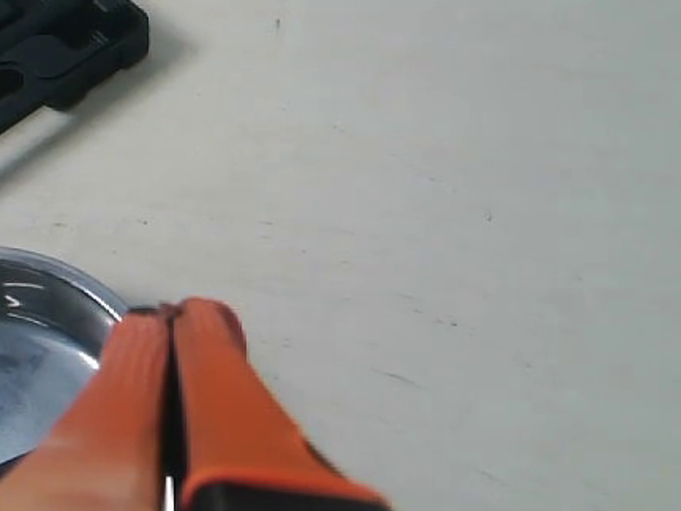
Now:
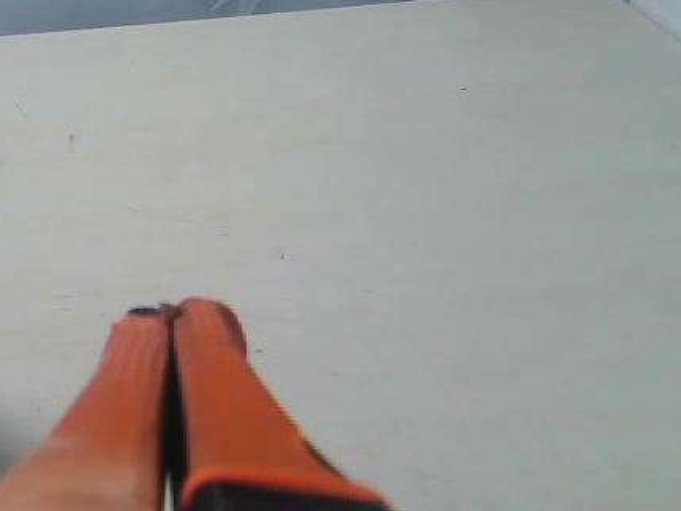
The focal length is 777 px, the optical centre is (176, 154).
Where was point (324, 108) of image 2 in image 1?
[562, 23]
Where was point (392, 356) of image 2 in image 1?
[586, 357]
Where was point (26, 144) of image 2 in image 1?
[232, 24]
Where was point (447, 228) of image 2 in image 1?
[674, 213]
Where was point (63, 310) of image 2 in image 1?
[267, 238]
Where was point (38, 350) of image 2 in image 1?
[243, 278]
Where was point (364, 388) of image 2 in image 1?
[552, 386]
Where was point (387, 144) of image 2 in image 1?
[627, 87]
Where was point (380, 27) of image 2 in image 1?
out of view
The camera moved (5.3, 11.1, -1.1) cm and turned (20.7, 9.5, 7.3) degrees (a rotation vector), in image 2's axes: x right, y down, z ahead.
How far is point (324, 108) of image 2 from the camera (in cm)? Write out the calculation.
Same point in image 1: (562, 23)
Lens distortion: small
Corrected for the turn = (562, 23) rotated by (-20.7, -9.5, -7.3) degrees = (410, 269)
Shift in y = 269 - 108 = 161 px
Pixels from centre = 269 - 154 = 115 px
Depth = (focal length * move down - pixels from centre * move ahead) / shift = (777 * 11.1 - 115 * (-1.1)) / 161 = (8624.7 - (-126.5)) / 161 = 8751.2 / 161 = 54.4 cm
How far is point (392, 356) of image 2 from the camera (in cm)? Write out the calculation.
Same point in image 1: (586, 357)
Lens distortion: small
Corrected for the turn = (586, 357) rotated by (-20.7, -9.5, -7.3) degrees = (525, 617)
Shift in y = 617 - 356 = 261 px
Pixels from centre = 617 - 154 = 463 px
Depth = (focal length * move down - pixels from centre * move ahead) / shift = (777 * 11.1 - 463 * (-1.1)) / 261 = (8624.7 - (-509.3)) / 261 = 9134 / 261 = 35.0 cm
